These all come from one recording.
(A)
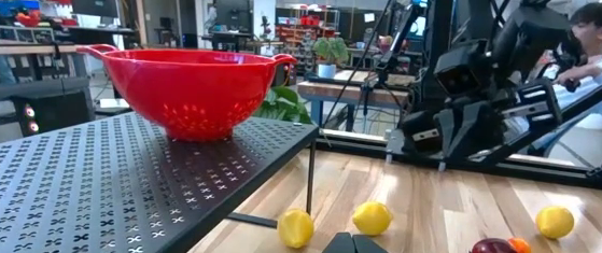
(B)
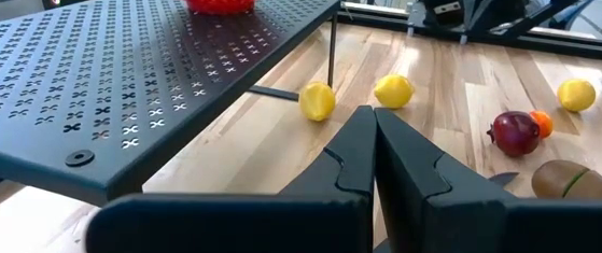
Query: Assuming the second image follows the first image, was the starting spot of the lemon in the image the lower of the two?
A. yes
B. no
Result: A
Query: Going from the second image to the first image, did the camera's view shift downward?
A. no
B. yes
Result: A
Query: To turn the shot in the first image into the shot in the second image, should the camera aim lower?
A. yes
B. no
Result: A
